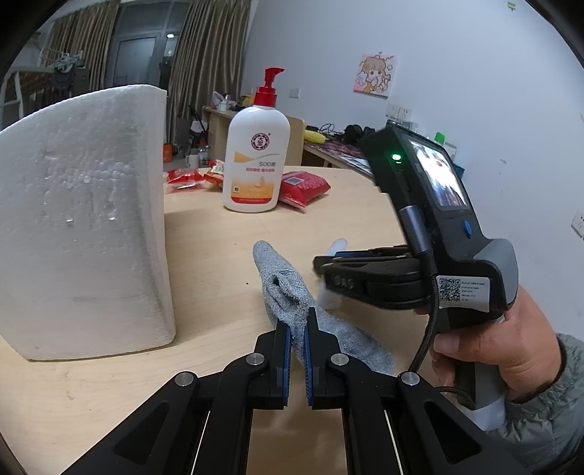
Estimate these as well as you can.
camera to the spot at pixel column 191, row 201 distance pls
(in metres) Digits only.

0.320

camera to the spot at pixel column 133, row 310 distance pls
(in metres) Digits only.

0.103

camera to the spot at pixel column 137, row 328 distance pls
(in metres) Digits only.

0.111

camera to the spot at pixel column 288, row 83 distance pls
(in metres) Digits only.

1.906

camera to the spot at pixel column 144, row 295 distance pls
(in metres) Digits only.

0.102

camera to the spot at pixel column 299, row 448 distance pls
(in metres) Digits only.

0.094

